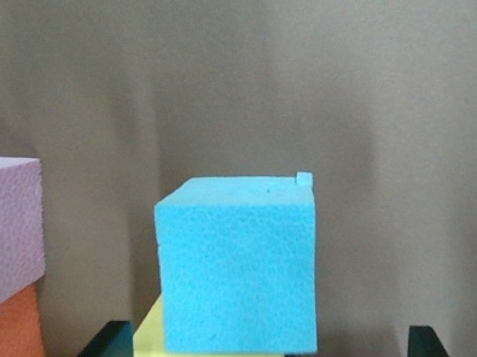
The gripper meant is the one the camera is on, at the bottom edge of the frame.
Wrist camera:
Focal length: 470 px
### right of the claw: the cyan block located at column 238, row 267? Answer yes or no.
no

